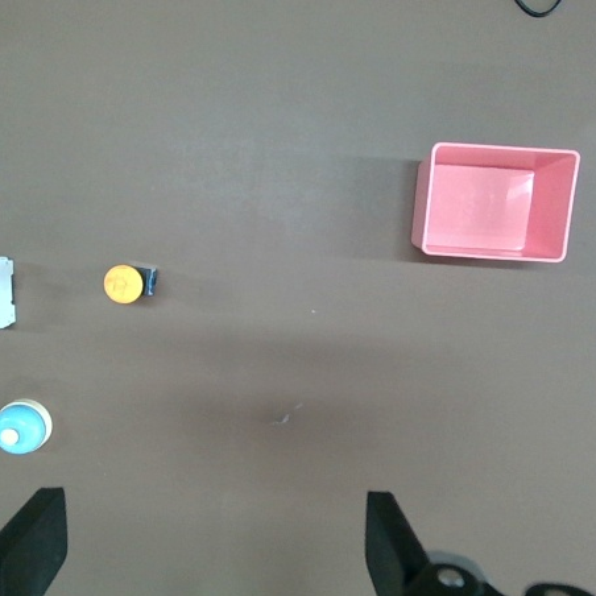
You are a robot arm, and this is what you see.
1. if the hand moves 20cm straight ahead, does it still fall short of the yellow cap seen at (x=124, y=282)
yes
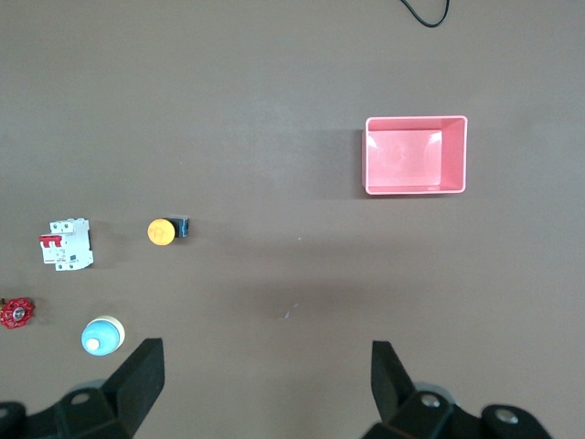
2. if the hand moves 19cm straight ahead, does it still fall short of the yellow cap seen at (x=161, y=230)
yes
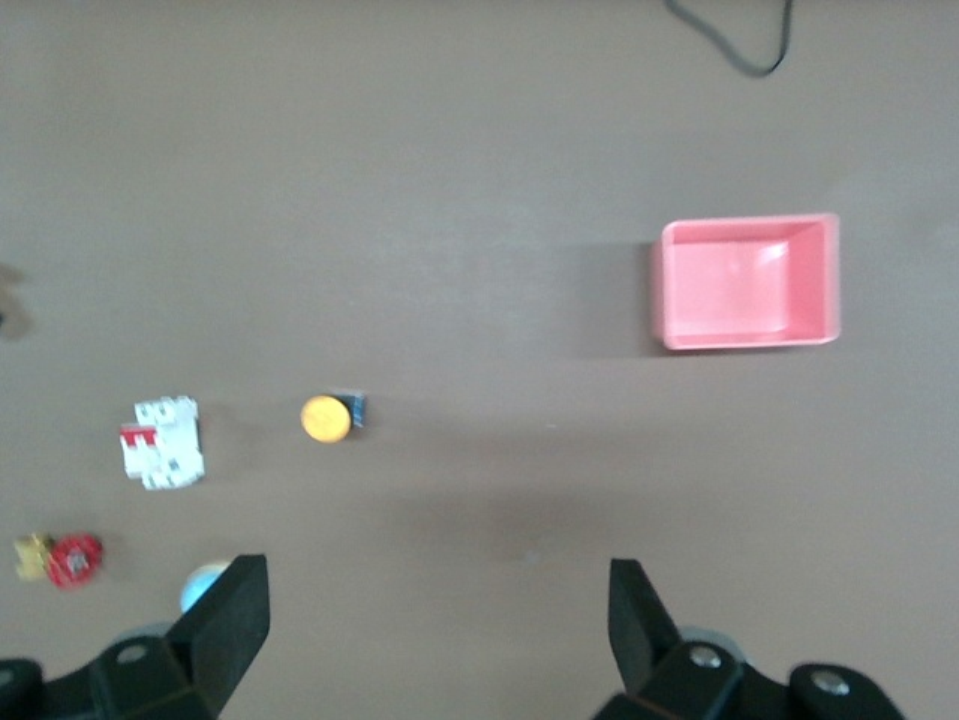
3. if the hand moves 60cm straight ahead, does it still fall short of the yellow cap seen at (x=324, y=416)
no
